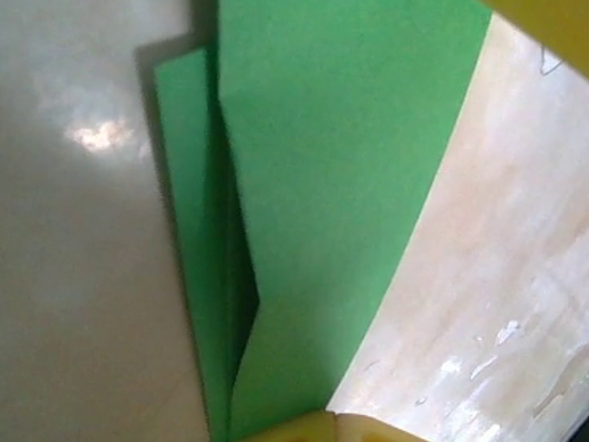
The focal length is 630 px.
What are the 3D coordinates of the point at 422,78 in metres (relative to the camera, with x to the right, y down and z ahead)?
(0.014, -0.015, 0.067)

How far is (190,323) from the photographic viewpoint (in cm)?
6.4

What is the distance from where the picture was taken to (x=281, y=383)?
0.079m

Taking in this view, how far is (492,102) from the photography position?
3.31 inches

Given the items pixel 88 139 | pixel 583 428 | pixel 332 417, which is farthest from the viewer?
pixel 583 428

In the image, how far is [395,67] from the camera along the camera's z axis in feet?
0.206

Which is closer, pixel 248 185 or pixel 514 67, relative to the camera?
pixel 248 185

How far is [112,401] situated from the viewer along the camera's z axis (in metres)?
0.062

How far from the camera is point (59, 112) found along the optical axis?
43 millimetres

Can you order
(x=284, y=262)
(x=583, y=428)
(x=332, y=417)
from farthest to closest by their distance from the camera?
(x=583, y=428), (x=332, y=417), (x=284, y=262)

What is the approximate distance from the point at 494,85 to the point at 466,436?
0.364 ft

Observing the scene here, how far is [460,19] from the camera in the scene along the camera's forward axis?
66mm

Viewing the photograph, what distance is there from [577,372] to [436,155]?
19.1cm

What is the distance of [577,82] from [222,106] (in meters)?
0.073

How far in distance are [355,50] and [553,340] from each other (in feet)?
0.485

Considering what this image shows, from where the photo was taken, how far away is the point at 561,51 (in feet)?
0.152

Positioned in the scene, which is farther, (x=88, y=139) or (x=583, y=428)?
(x=583, y=428)

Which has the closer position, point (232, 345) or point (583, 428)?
point (232, 345)

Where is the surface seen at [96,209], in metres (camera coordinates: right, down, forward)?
(-0.015, -0.001, 0.049)

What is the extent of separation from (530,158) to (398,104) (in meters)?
0.046

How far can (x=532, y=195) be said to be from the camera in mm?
111

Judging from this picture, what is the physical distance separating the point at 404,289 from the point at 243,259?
0.126ft

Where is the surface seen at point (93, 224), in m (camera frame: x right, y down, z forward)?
(-0.016, 0.000, 0.050)
